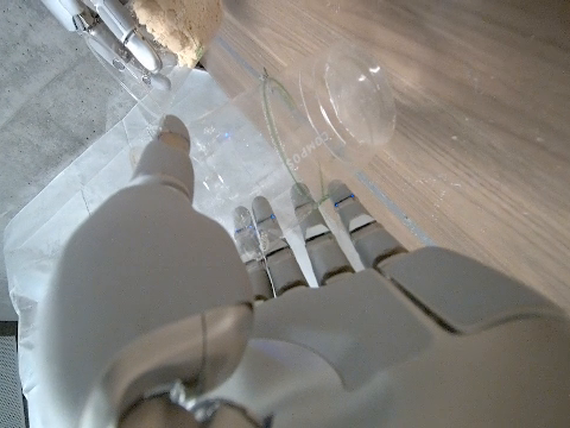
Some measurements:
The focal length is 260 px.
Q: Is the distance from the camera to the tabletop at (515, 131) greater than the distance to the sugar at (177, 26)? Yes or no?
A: no
